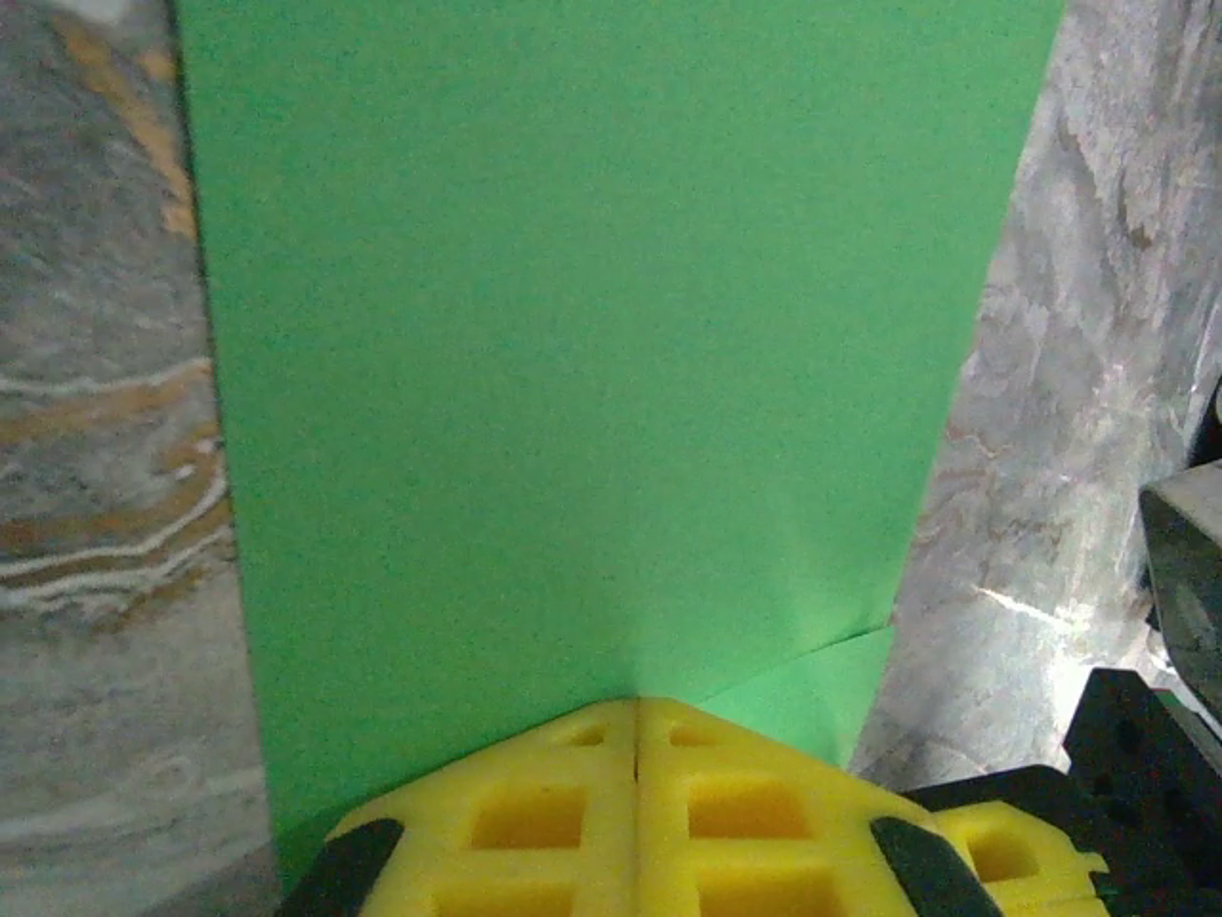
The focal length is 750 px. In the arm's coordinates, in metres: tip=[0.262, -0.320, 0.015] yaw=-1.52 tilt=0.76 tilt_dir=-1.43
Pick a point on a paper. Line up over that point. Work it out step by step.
Paper: at (575, 344)
Going straight down, the gripper lands at: (623, 736)
Gap right in the picture ~ -0.007 m
Gap up in the picture ~ 0.051 m
Picture right, in the arm's axes = (cos(yaw), sin(yaw)) = (cos(-1.52), sin(-1.52)) = (0.051, -0.999)
Picture up, in the arm's axes = (-sin(yaw), cos(yaw)) = (0.999, 0.051)
Move = gap right * picture right + gap up * picture up = -0.007 * (0.051, -0.999) + 0.051 * (0.999, 0.051) = (0.051, 0.010) m
Goal = tip + move = (0.262, -0.320) + (0.051, 0.010) = (0.313, -0.310) m
Length of the move = sqrt(0.051**2 + 0.010**2) = 0.052 m
Lined up before the move (within 0.02 m)? 0.052 >= 0.02, so no
